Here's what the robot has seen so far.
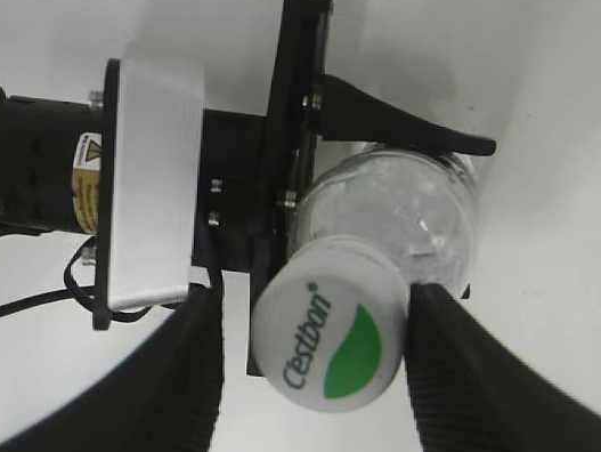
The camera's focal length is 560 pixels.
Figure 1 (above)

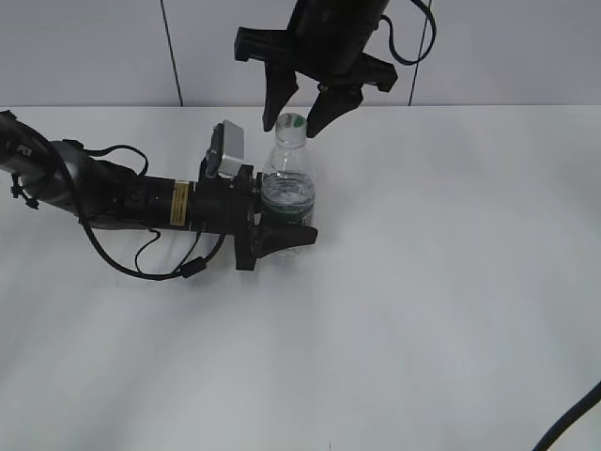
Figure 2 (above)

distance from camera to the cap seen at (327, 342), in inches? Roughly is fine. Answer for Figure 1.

4

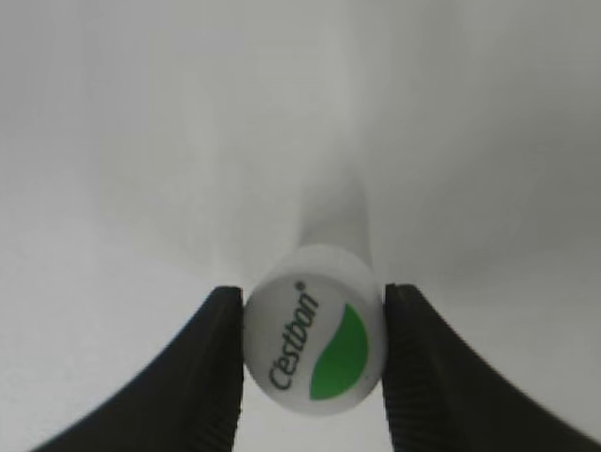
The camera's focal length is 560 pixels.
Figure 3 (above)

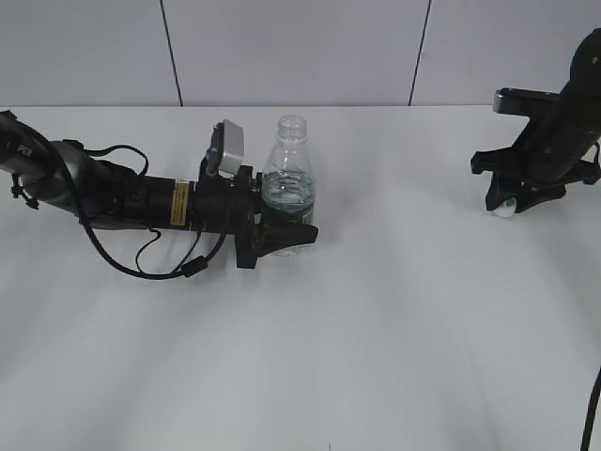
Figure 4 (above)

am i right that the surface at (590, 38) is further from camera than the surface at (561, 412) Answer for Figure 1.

yep

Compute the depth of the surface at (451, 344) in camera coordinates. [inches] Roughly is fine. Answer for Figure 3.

4

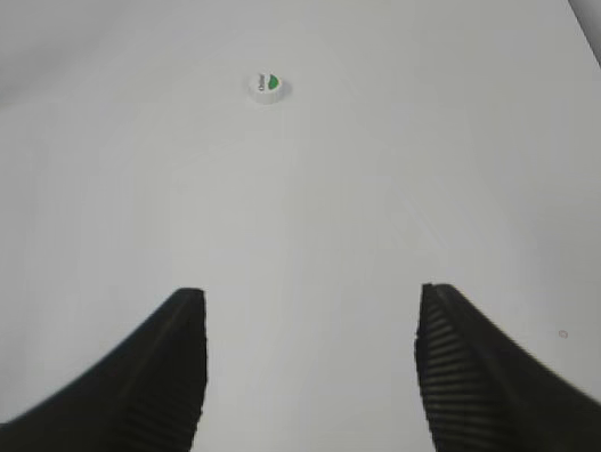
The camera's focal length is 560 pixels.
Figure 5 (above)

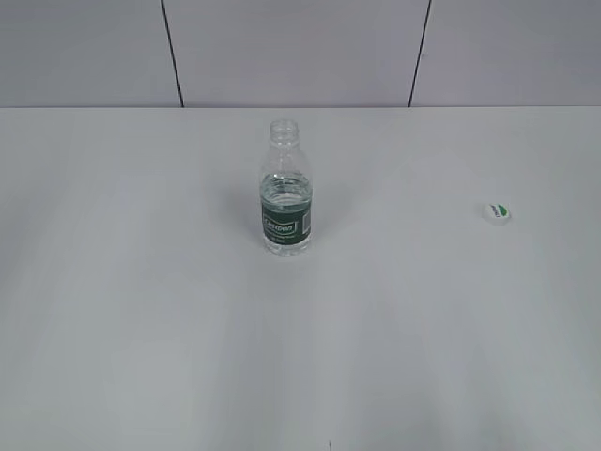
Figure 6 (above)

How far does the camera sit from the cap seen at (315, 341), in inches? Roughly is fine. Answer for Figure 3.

4

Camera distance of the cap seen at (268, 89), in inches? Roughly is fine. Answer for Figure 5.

20

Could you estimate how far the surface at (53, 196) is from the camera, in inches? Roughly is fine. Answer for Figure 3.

6

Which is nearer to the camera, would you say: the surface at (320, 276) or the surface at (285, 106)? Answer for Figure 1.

surface at (320, 276)

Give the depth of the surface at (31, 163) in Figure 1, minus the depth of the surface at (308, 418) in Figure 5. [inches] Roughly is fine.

-5

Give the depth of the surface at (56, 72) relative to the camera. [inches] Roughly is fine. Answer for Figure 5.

20

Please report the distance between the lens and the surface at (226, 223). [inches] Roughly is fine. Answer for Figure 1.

8

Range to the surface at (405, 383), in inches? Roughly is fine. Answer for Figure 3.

4

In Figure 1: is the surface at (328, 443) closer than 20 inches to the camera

yep

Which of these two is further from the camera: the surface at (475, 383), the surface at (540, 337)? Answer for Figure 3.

surface at (540, 337)

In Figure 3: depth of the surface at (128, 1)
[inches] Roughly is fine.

5

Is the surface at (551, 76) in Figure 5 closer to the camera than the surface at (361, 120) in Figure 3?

nope

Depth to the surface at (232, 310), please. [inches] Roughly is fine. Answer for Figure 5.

15

